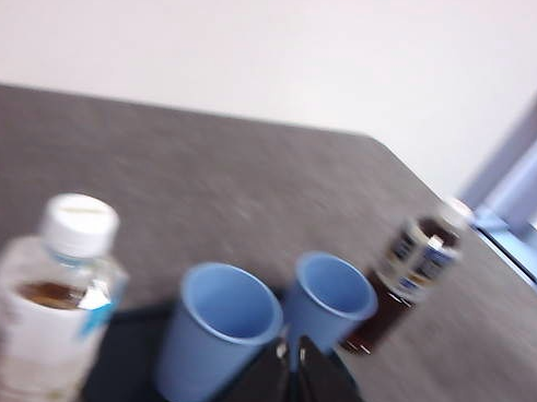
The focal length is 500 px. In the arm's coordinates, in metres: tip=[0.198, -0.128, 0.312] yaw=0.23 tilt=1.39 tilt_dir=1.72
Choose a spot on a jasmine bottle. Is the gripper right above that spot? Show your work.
Jasmine bottle: pixel (36, 331)
Going straight down, the gripper lands: below the picture
Error right in the picture ≈ -0.087 m
Error up in the picture ≈ 0.103 m
Picture right, in the arm's axes = (cos(yaw), sin(yaw)) = (cos(0.23), sin(0.23)) = (0.974, 0.228)
Picture up, in the arm's axes = (-sin(yaw), cos(yaw)) = (-0.228, 0.974)
Move = error right · picture right + error up · picture up = -0.087 · (0.974, 0.228) + 0.103 · (-0.228, 0.974) = (-0.108, 0.080) m
Goal = tip + move = (0.198, -0.128) + (-0.108, 0.080) = (0.090, -0.048) m
Length of the move = √((-0.108)² + 0.080²) = 0.134 m
Lined up (within 0.02 m)? 0.134 ≥ 0.02, so no
